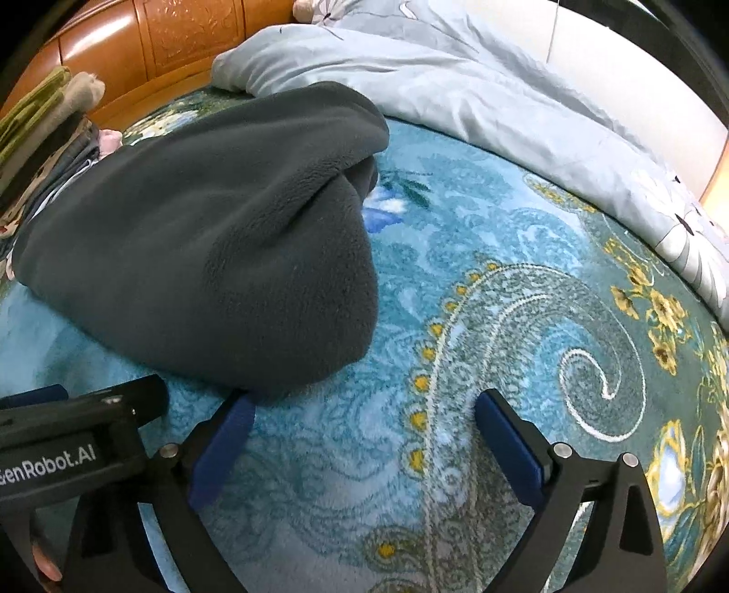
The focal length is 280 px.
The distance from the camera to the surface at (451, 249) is 15.1 centimetres.
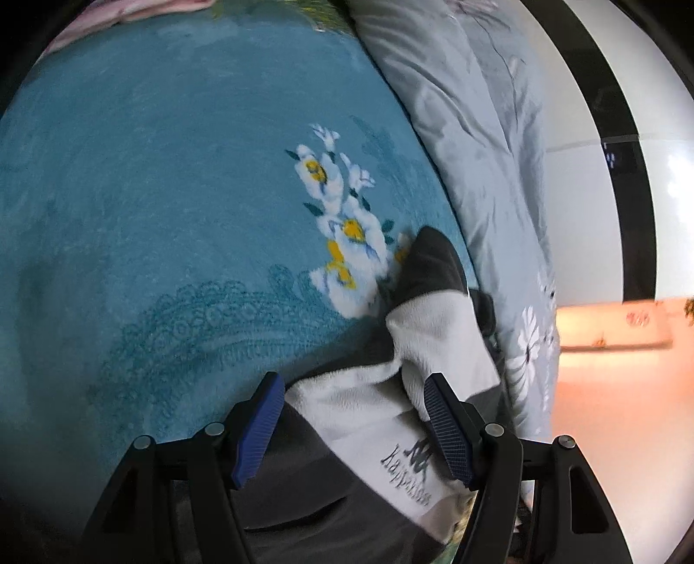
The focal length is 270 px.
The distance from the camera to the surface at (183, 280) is 14.0 centimetres.
